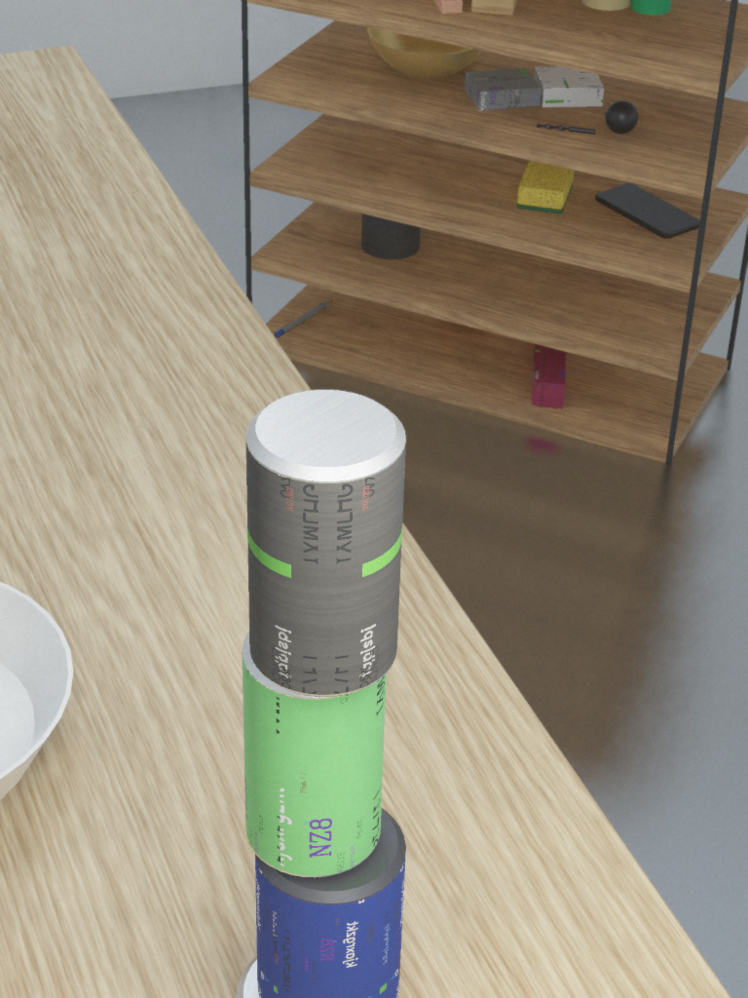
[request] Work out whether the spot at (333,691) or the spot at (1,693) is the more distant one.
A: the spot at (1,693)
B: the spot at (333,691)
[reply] A: the spot at (1,693)
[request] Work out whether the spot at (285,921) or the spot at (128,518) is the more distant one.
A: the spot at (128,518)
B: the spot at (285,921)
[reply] A: the spot at (128,518)
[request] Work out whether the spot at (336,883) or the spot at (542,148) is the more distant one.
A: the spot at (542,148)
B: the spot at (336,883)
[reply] A: the spot at (542,148)
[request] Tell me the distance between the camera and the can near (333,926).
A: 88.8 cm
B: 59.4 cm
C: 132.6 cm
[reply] A: 88.8 cm
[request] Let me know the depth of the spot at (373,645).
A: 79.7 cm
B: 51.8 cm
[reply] A: 79.7 cm
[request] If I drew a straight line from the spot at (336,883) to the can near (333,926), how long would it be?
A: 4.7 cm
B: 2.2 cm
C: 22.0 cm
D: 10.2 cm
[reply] B: 2.2 cm
